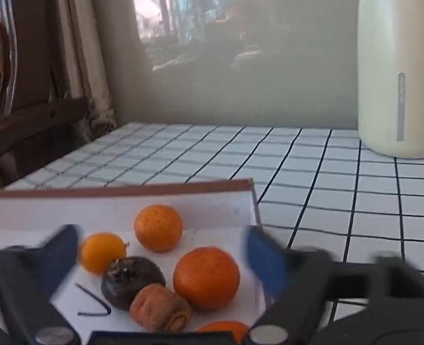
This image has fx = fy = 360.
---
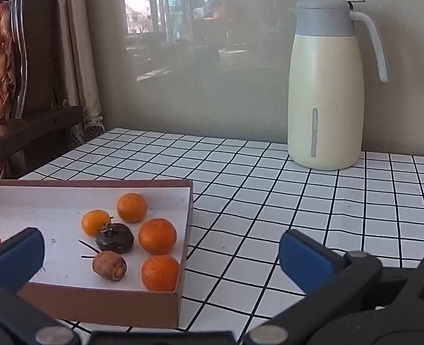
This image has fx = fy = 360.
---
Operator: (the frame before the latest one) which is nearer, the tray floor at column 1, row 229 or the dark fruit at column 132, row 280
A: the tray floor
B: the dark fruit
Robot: B: the dark fruit
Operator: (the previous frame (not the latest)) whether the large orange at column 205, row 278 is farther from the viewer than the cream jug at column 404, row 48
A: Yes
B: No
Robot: B: No
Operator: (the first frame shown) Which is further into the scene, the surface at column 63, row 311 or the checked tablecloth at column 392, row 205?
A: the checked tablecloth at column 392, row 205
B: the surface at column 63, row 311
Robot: A: the checked tablecloth at column 392, row 205
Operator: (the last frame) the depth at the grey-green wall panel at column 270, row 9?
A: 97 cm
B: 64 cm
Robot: B: 64 cm
